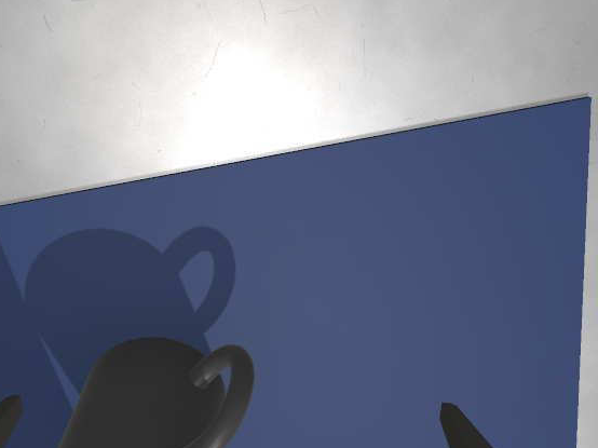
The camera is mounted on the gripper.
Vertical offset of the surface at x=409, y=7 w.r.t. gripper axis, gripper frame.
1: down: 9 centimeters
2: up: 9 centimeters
2
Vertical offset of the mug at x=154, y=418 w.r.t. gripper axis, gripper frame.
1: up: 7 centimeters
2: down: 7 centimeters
2
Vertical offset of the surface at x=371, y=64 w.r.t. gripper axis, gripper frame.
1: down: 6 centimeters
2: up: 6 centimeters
2
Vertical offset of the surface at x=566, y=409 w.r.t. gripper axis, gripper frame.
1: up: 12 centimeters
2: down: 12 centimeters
2
